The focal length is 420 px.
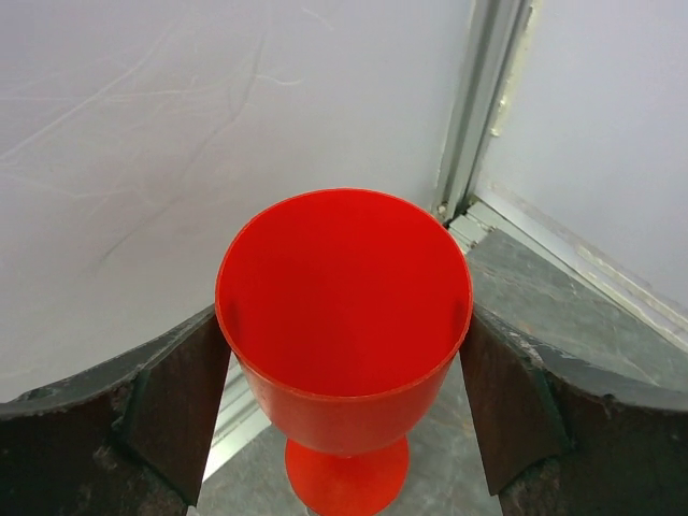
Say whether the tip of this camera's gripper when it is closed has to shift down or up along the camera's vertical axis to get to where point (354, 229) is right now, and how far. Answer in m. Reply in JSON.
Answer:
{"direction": "up", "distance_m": 0.030}

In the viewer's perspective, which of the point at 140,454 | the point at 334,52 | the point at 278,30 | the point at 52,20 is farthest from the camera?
the point at 334,52

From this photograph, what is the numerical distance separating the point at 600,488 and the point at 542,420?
0.019 m

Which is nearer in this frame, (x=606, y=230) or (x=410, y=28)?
(x=410, y=28)

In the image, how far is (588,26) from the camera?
289mm

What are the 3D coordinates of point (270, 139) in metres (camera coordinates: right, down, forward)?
(-0.048, -0.071, 0.253)

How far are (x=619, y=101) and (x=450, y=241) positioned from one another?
0.246 metres

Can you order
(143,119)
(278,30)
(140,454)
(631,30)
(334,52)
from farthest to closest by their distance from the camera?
(631,30)
(334,52)
(278,30)
(143,119)
(140,454)

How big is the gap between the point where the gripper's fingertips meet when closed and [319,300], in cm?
3.4

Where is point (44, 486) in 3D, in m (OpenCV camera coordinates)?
(-0.045, 0.034, 0.061)

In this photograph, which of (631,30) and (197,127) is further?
(631,30)

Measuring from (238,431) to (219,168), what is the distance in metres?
0.189

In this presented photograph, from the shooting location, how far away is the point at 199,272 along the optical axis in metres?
0.279

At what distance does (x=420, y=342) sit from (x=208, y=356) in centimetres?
8.5

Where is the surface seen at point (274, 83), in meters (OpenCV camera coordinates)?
(-0.042, -0.096, 0.231)

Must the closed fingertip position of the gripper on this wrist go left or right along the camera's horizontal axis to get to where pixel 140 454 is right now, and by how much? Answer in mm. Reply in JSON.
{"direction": "left", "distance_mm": 41}

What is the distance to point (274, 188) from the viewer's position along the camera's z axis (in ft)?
0.920

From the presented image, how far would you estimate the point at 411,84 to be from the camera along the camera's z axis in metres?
0.314

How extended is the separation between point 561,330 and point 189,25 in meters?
0.338

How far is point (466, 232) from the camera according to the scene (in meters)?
0.434

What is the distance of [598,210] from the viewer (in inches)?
14.00

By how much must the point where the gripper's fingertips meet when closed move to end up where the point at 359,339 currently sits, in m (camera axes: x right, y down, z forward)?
(0.006, 0.018, 0.042)

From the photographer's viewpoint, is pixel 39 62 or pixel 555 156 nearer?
pixel 39 62

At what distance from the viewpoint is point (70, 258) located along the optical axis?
0.209m

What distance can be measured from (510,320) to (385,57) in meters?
0.230

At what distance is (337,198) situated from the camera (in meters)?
0.161

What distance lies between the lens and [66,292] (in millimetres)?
218
